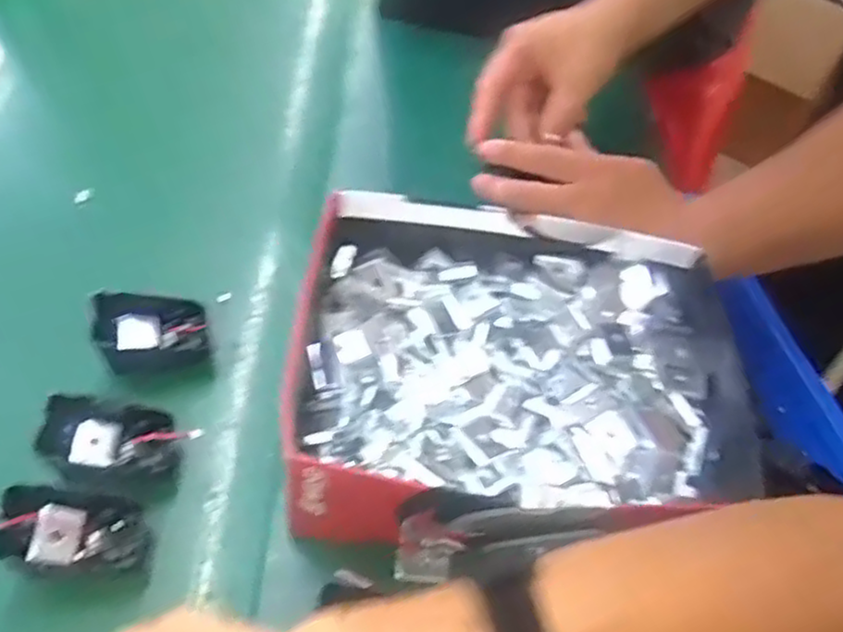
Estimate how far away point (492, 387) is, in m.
0.394
